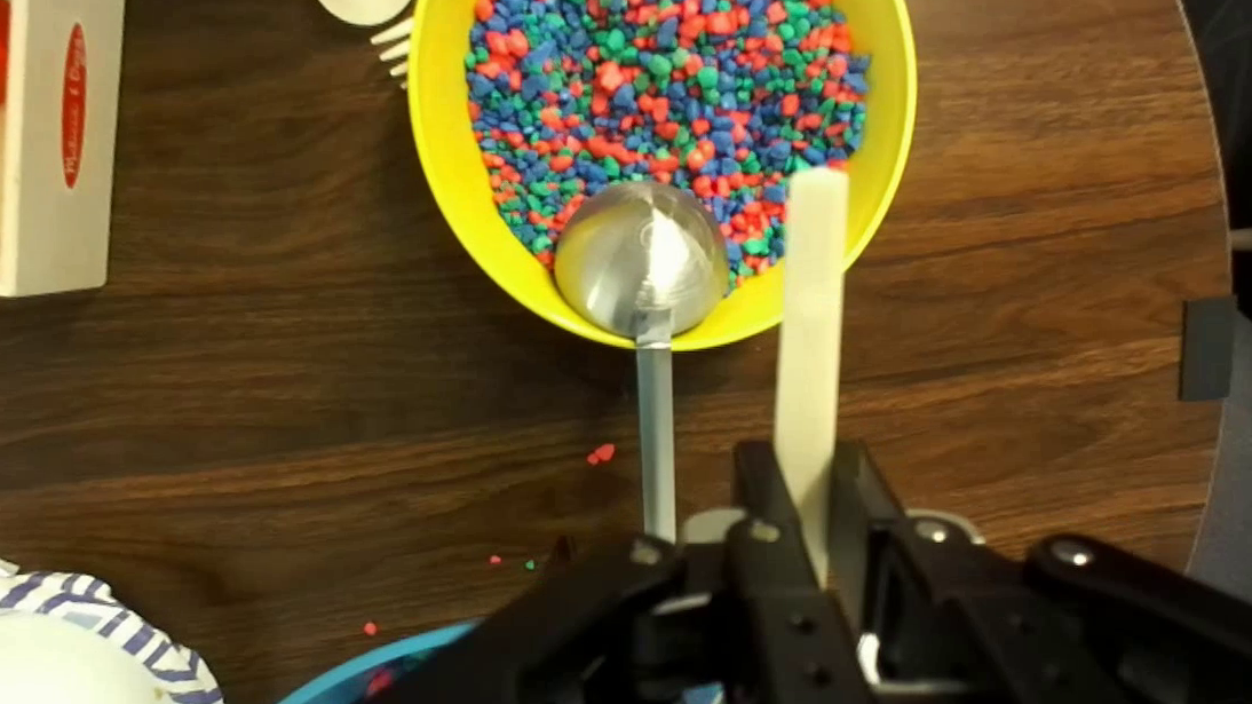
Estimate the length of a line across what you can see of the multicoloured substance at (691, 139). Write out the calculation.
Real size ≈ 14.4 cm
Endpoints: (477, 139), (861, 139)
Apparent size = 861 − 477 = 384 px
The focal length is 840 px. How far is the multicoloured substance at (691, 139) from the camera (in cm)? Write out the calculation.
Distance = focal length × real size / apparent size = 840 × 14.4 / 384 = 31.5 cm
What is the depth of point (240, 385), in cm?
34.9
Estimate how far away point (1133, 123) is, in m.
0.381
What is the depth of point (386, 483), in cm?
36.5
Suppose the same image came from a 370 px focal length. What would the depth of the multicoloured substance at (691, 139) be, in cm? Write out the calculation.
Distance = focal length × real size / apparent size = 370 × 14.4 / 384 = 13.9 cm
